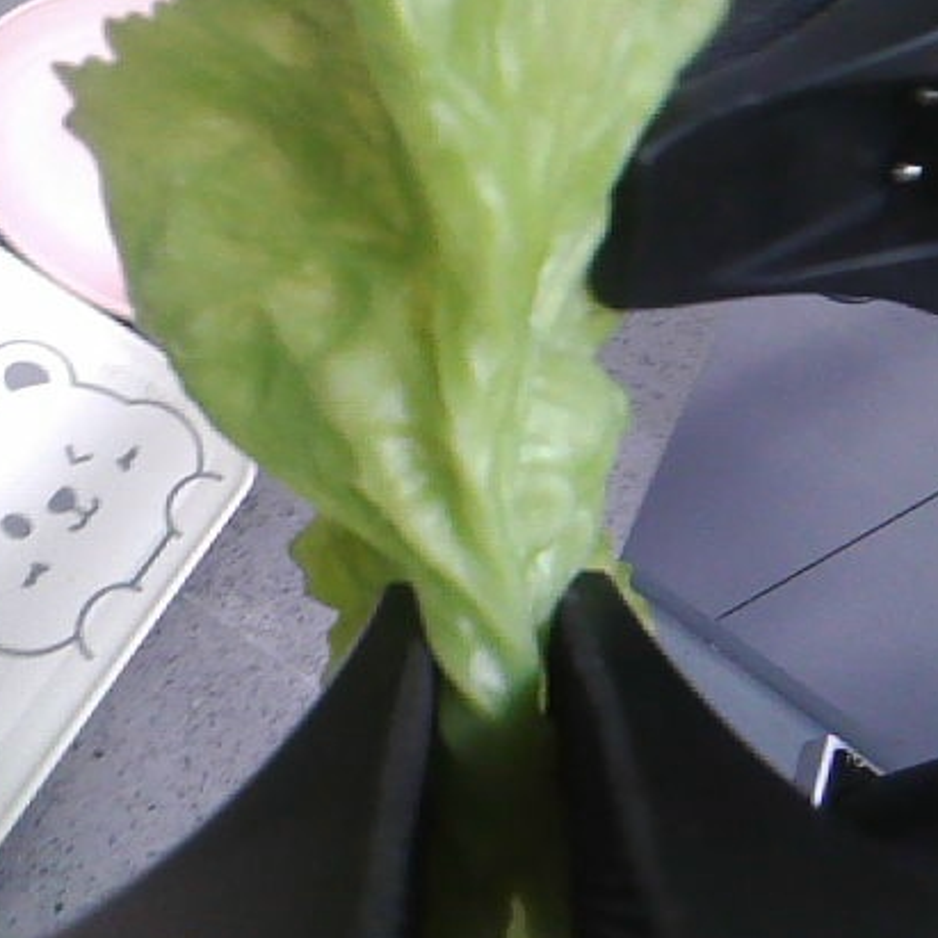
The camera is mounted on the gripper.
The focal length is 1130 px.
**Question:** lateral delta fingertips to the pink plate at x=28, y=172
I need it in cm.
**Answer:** left 18.5 cm

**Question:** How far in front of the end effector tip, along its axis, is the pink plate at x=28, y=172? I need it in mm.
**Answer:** 372 mm

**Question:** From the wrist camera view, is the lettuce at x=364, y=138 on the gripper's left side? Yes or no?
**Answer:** yes

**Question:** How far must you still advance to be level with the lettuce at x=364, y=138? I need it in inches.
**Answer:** 0.4 in

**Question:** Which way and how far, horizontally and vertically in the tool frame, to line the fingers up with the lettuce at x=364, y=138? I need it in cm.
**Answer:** left 1.2 cm and up 5.3 cm

